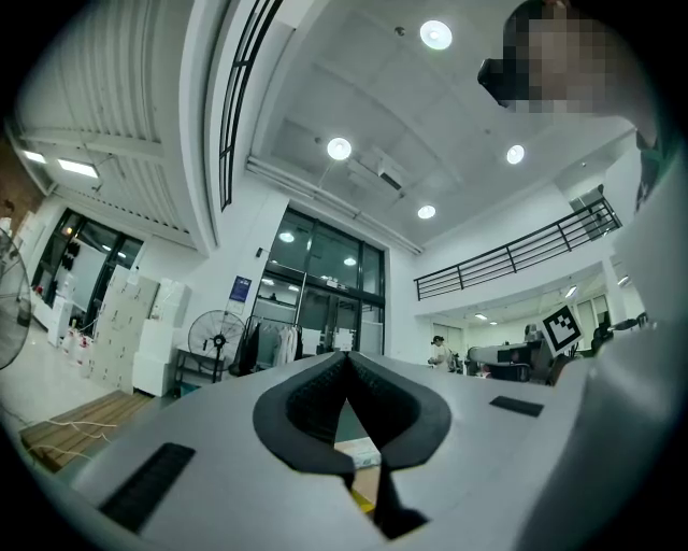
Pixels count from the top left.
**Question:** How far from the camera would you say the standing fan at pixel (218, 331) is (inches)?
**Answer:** Around 74.6 inches.

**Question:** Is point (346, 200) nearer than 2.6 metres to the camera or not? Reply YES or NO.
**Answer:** NO

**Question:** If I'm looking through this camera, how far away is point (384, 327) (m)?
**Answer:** 5.040 metres, roughly.

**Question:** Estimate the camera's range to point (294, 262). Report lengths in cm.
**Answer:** That's 414.1 centimetres.

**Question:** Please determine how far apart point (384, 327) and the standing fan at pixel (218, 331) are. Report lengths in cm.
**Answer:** 448.0 centimetres

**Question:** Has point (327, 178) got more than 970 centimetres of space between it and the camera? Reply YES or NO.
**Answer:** NO

